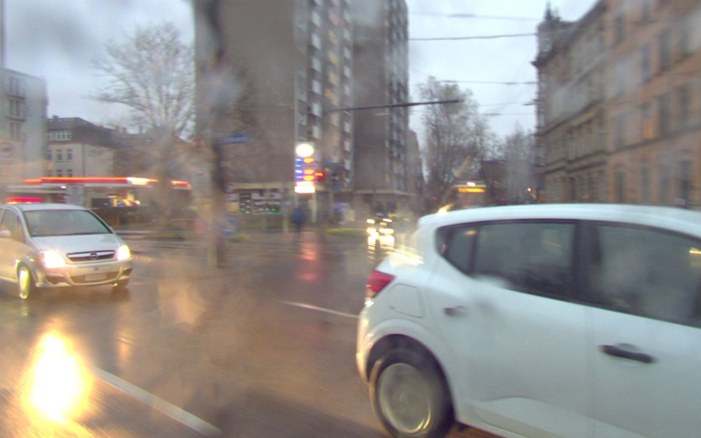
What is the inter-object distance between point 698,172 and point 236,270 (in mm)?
21561

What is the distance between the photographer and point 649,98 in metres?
27.5

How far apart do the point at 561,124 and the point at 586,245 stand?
50.0 meters

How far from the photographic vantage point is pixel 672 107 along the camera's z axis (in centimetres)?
2473

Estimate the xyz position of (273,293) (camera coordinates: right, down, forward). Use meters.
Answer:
(-1.80, 1.71, 12.30)

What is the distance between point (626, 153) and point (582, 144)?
999cm

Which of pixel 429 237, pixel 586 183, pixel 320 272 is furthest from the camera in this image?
pixel 586 183

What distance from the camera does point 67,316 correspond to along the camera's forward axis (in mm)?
9449

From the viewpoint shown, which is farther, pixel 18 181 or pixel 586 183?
pixel 586 183

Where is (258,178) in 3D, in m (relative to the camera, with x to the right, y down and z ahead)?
(-2.20, -0.97, 12.49)

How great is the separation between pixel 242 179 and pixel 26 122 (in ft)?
37.8

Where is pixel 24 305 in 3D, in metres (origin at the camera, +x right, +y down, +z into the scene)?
(-5.43, 1.40, 9.03)

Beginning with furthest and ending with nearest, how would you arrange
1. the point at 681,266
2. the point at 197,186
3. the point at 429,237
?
the point at 197,186 → the point at 429,237 → the point at 681,266

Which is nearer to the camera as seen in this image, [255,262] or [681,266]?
[681,266]

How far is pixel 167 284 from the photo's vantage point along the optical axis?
11.8 meters

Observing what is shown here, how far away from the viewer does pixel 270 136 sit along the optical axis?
59250mm

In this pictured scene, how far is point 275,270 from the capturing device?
1236cm

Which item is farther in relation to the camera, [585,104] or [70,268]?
[585,104]

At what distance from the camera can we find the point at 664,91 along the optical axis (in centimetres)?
2559

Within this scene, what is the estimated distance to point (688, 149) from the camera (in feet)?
76.3

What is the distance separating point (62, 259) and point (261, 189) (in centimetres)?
434

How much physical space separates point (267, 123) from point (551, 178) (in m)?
32.2

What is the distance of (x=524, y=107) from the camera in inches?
1449
